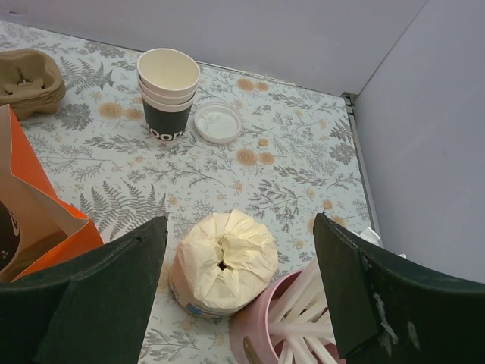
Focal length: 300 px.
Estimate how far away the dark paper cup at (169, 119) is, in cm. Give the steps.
True size ≈ 6.6 cm
Endpoints: (146, 117), (187, 121)
Size in pixels = √((187 - 146)² + (121 - 117)²) = 41 px
Depth = focal length × true size / size in pixels = 300 × 6.6 / 41 = 48.3 cm
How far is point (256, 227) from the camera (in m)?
0.36
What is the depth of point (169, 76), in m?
0.45
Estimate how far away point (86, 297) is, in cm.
7.4
